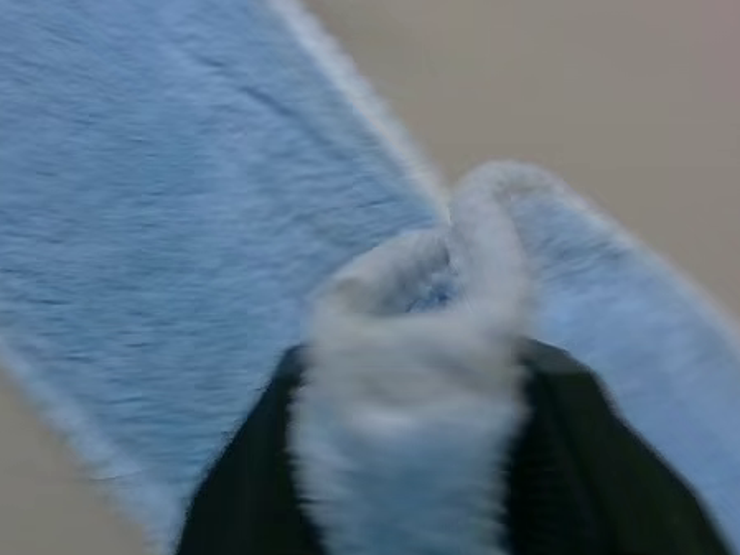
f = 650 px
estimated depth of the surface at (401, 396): 6.5 cm
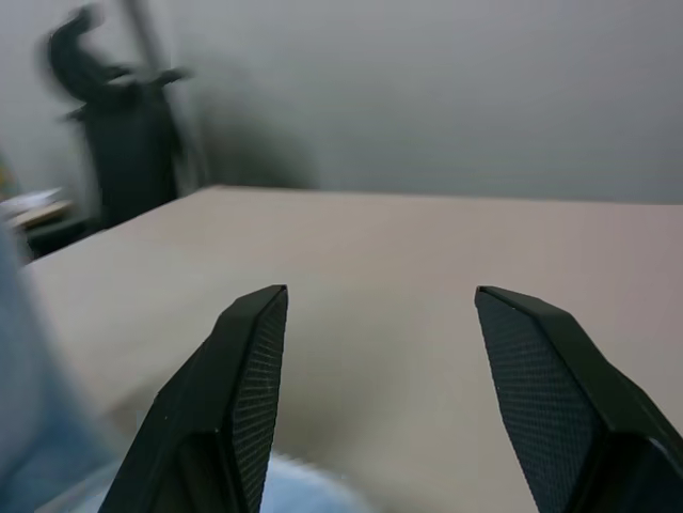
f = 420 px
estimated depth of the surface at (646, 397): 6.2 cm
